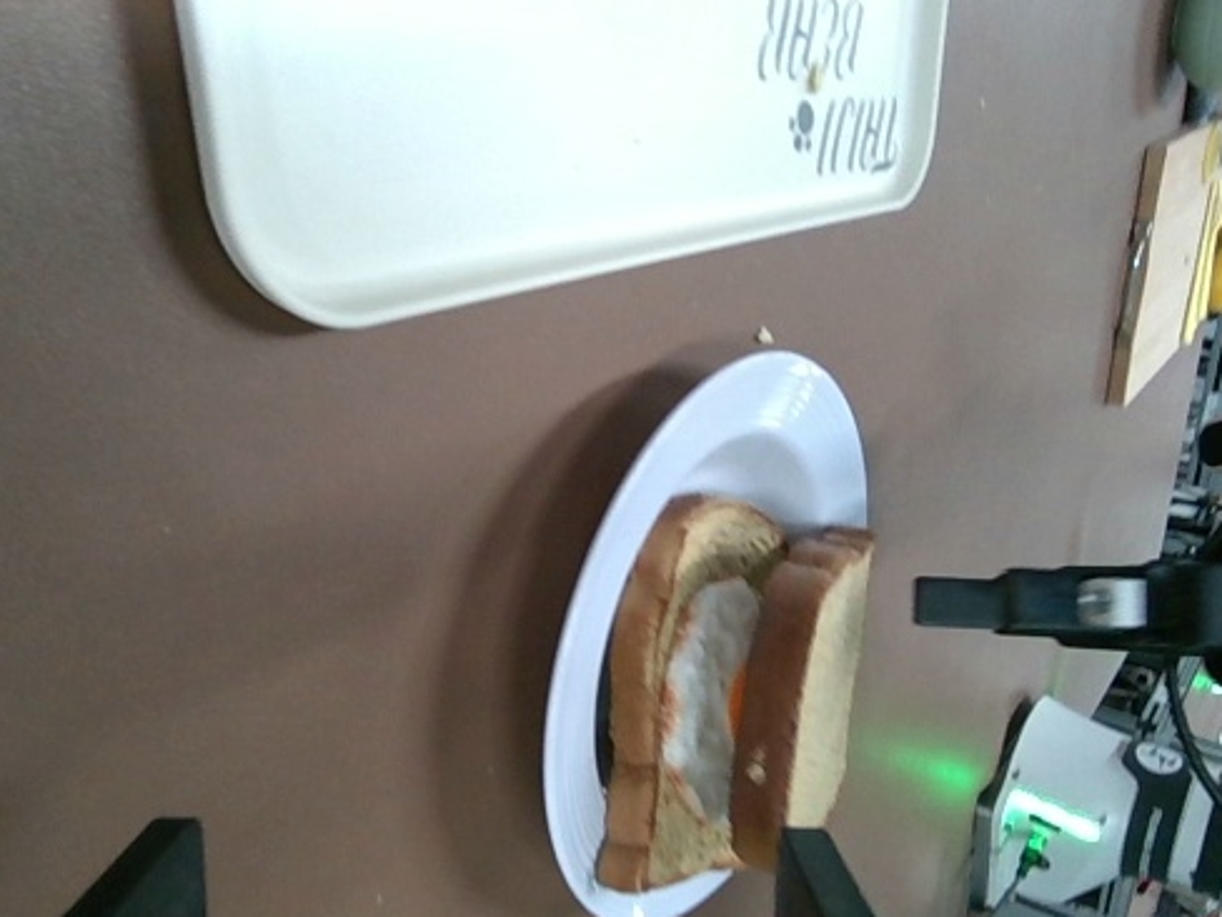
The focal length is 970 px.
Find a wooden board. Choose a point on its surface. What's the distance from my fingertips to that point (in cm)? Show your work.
Where the fingertips would meet: pixel (493, 879), depth ≈ 16.4 cm
Wooden board: pixel (1178, 201), depth ≈ 91.4 cm
Forward = object depth - fingertip depth = 91.4 - 16.4 = 75.0 cm
Right of the fingertips ≈ 60.4 cm
Down from the fingertips ≈ -35.7 cm
Distance = √(forward² + right² + down²) = √(75.0² + 60.4² + (-35.7)²) = 102.7 cm
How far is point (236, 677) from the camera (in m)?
0.240
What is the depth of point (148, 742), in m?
0.225
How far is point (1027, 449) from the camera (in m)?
0.747
